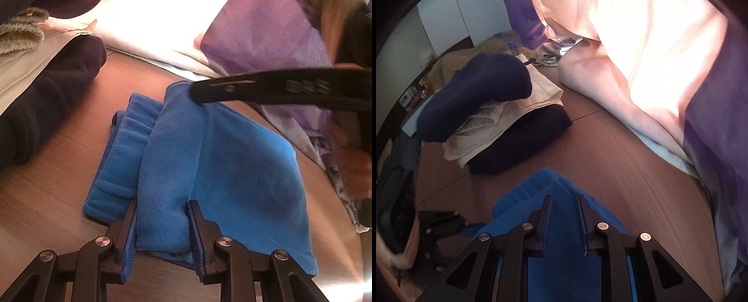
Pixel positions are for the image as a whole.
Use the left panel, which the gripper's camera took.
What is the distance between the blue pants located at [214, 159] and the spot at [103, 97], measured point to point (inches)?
6.2 in.
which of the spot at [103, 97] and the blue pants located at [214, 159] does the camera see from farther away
The spot at [103, 97].
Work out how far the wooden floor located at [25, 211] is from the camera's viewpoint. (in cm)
10.1 cm.
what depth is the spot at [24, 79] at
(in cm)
9.4 cm.
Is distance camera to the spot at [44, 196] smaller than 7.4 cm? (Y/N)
N.
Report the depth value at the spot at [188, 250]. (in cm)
8.8 cm.
